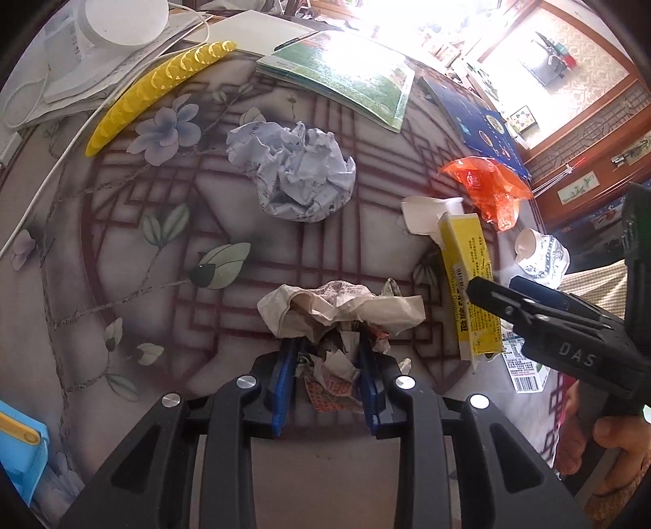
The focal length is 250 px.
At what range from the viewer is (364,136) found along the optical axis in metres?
0.224

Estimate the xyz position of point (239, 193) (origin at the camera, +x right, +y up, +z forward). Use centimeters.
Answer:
(-6.1, 5.7, 16.3)

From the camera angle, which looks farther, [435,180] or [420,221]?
[435,180]

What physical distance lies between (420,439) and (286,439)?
0.358 ft

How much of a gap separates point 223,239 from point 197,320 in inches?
2.13

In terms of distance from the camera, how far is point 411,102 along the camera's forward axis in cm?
28.7

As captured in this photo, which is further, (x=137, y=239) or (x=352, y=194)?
(x=352, y=194)

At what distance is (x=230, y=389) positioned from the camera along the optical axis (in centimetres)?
7.0

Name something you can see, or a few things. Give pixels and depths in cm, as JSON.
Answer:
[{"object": "patterned tablecloth", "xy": [171, 285], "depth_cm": 13.2}]

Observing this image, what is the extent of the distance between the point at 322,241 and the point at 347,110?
0.546 ft

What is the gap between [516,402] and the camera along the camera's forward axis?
0.662 ft

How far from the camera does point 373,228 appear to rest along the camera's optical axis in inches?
7.54

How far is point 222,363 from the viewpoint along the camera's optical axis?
0.430ft

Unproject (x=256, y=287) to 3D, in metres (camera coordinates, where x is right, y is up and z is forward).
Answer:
(-0.043, -0.008, 0.150)

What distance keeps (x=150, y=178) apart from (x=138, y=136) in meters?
0.058

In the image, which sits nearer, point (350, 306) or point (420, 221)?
point (350, 306)

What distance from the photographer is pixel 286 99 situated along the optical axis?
0.677 ft

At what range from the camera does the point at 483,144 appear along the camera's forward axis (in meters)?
0.317
